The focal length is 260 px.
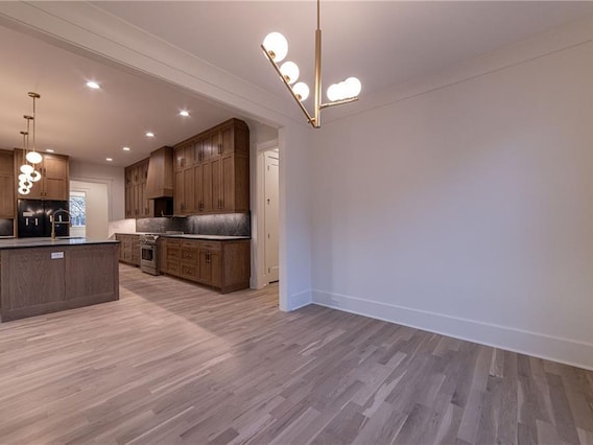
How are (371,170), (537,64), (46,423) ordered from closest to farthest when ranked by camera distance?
(46,423), (537,64), (371,170)

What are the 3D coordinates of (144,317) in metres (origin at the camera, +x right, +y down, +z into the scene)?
(-1.99, 1.24, 3.36)

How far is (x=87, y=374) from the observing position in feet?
6.82

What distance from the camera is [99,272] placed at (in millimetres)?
3972

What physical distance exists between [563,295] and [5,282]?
6.06 metres

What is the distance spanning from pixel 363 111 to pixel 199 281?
399 centimetres

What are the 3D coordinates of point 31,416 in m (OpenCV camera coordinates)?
(-1.68, 1.23, 1.61)

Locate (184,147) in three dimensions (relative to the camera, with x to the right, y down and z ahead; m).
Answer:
(-2.54, -1.68, 5.81)

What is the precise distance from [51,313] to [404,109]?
530cm

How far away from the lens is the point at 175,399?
5.86 feet

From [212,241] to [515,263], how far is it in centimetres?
411

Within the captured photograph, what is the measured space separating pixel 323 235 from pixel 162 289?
3146mm

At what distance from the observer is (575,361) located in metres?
2.24

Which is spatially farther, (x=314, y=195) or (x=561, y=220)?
(x=314, y=195)

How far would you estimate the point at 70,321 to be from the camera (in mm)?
3200

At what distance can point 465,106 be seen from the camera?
2738 mm

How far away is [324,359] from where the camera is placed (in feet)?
7.63

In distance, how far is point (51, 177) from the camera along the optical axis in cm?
652

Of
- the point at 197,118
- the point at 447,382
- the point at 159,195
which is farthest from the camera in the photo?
the point at 159,195

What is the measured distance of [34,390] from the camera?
1.87 m

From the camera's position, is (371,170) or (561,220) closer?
(561,220)

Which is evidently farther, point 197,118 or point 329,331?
point 197,118

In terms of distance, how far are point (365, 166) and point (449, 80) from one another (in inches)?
48.5
